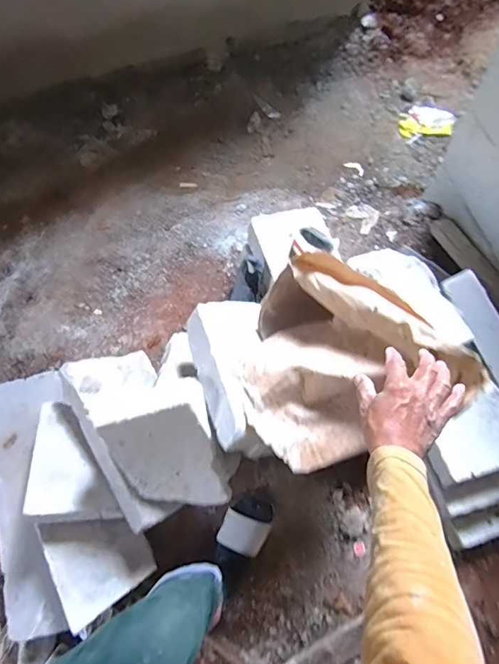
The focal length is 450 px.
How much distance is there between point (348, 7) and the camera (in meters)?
1.655

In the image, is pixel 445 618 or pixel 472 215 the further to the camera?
pixel 472 215

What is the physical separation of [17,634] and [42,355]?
0.660 metres

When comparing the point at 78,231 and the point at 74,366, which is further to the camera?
the point at 78,231

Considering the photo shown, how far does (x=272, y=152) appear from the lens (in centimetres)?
163.3

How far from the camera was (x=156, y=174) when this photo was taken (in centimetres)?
156.0

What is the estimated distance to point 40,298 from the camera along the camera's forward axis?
51.74 inches

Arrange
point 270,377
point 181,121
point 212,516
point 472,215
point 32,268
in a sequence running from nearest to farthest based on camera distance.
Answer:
point 270,377, point 212,516, point 472,215, point 32,268, point 181,121

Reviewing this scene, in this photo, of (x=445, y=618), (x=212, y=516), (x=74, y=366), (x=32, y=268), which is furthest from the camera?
(x=32, y=268)

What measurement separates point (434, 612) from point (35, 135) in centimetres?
184.0

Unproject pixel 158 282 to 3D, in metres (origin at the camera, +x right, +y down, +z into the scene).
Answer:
(-0.279, -0.151, 1.364)

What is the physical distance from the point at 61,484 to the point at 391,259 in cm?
96.1

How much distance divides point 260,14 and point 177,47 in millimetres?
327

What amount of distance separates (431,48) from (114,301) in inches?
62.02

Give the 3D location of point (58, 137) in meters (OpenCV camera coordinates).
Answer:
(-0.706, -0.719, 1.652)

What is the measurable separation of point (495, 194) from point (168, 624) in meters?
1.193

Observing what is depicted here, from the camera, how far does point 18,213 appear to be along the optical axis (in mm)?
1546

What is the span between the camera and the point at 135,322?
1.228m

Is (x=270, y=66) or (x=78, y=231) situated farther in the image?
(x=270, y=66)

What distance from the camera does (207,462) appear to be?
823 mm

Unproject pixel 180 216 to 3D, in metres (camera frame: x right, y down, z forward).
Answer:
(-0.227, -0.385, 1.481)

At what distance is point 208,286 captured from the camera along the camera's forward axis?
1.305 metres

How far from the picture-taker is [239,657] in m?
1.050
